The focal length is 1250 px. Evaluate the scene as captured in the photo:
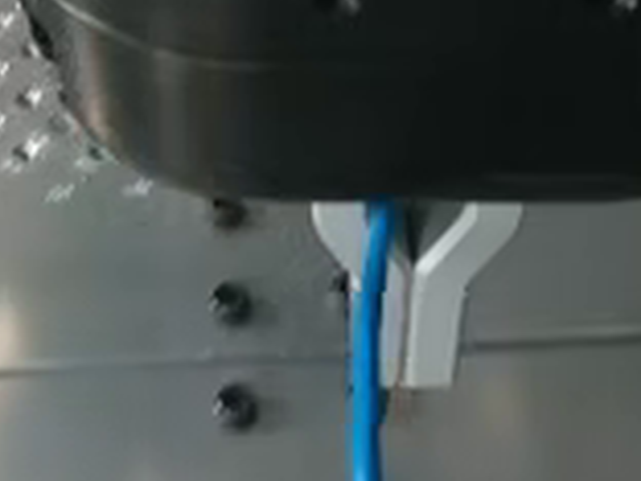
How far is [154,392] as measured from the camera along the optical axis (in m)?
0.291

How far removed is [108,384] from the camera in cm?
29.2

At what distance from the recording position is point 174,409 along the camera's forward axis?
0.945 feet

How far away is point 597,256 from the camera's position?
0.324 metres

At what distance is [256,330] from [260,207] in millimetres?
40

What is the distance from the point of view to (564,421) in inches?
11.47

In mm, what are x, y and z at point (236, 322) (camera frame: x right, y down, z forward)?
(-21, 20, 305)

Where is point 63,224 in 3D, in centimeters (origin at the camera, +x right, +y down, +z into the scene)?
(-6.6, -0.4, 32.2)

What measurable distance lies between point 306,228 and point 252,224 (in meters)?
0.014

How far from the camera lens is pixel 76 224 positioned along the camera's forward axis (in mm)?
322

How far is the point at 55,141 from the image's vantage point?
33.9 centimetres

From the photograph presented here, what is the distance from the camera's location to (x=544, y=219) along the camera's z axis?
1.083 ft

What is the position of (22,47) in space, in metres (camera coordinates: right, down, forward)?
(-0.086, -0.056, 0.362)

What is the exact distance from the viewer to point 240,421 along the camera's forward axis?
0.935 feet
